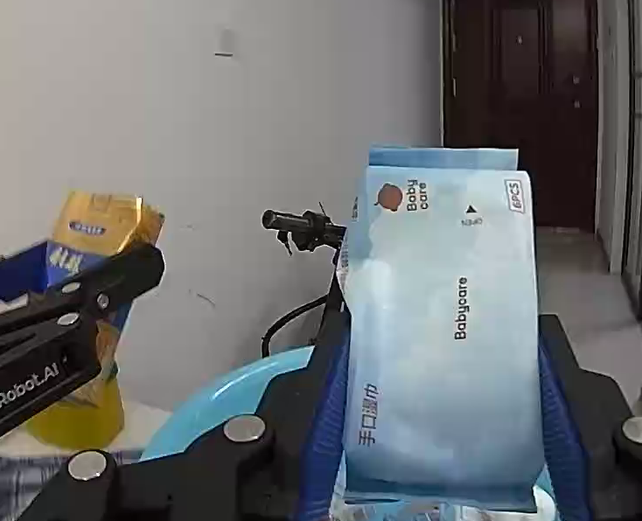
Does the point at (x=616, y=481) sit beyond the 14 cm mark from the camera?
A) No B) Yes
A

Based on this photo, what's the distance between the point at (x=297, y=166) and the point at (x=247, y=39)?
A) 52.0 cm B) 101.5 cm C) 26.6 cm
A

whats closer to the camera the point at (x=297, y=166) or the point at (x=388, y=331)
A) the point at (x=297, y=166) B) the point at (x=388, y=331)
B

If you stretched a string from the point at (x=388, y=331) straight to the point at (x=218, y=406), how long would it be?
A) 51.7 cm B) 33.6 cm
B

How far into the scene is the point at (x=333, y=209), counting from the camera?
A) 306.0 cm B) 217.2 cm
B

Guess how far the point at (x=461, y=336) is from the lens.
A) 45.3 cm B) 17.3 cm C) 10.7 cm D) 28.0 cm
C

